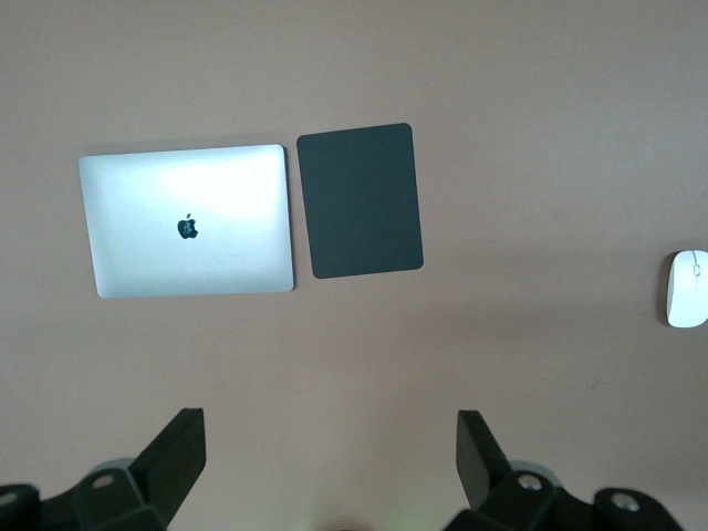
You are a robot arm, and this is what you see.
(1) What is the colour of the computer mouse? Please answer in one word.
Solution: White
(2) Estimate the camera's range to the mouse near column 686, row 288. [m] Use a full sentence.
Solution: The estimated depth of the mouse near column 686, row 288 from the camera is 0.599m.
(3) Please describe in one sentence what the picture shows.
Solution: The picture shows a closed silver laptop, a dark rectangular mat and a white computer mouse on a plain beige surface, with two black gripper fingers at the bottom edge.
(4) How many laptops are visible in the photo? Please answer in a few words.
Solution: One laptop.
